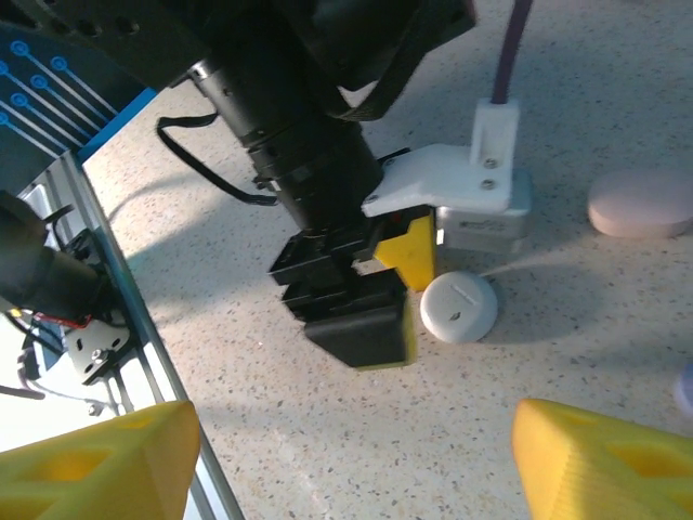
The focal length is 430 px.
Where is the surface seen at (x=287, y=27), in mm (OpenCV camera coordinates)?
(-26, -101, 179)

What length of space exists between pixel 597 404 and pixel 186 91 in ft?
1.940

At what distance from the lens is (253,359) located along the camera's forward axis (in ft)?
1.122

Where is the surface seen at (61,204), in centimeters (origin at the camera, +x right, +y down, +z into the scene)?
(-39.4, -8.3, 57.7)

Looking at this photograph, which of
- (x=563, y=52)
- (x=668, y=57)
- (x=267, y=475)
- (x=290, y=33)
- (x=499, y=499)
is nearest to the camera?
(x=290, y=33)

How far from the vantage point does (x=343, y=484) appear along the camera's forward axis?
0.272 m

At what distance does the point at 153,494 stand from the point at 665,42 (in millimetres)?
428

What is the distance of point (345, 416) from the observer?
11.46 inches

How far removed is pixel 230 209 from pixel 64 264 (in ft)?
0.552

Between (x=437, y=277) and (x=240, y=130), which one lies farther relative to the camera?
(x=437, y=277)

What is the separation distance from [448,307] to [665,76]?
0.239 metres

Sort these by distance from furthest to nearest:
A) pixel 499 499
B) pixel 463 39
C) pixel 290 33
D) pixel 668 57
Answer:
1. pixel 463 39
2. pixel 668 57
3. pixel 499 499
4. pixel 290 33

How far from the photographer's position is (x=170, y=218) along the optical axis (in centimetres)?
46.7

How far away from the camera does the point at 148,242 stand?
1.521ft

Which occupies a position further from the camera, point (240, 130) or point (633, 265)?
point (633, 265)

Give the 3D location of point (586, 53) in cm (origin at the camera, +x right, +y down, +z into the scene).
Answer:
(19.7, -17.4, 34.6)

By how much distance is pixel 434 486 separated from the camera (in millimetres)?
251

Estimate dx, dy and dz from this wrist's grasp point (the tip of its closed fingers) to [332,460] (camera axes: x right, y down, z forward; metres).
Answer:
(-0.011, 0.096, 0.188)

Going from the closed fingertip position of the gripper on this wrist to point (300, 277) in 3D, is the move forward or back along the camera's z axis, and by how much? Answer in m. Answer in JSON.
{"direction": "forward", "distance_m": 0.126}

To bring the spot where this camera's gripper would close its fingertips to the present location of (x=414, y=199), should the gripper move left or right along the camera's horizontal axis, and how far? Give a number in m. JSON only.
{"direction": "right", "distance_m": 0.029}

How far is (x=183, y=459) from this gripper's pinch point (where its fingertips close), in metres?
0.036

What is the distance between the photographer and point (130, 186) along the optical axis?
52.9cm

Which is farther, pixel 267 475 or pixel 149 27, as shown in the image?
pixel 267 475

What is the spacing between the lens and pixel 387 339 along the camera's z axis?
0.703 ft

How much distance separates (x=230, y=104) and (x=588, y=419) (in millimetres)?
179

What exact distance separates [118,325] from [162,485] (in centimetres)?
38.2

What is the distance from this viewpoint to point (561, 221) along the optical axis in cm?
29.3
